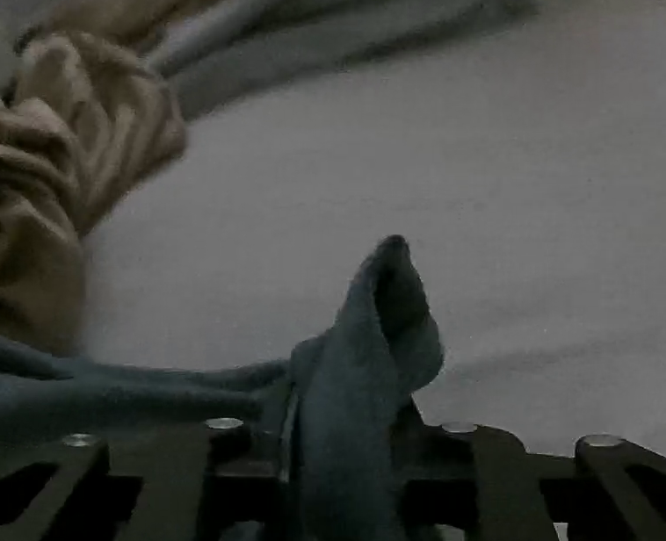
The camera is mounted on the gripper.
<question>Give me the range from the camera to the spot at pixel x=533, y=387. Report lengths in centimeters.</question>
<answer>17.5 centimeters</answer>
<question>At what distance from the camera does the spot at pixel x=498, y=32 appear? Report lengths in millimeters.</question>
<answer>397 millimeters</answer>
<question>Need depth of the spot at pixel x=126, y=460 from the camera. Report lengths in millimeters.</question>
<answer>83 millimeters</answer>
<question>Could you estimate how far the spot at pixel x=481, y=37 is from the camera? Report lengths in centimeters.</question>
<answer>39.6 centimeters</answer>
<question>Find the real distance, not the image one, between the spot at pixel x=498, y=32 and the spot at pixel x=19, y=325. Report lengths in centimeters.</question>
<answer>33.3 centimeters</answer>
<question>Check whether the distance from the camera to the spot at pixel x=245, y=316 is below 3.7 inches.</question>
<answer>nope</answer>
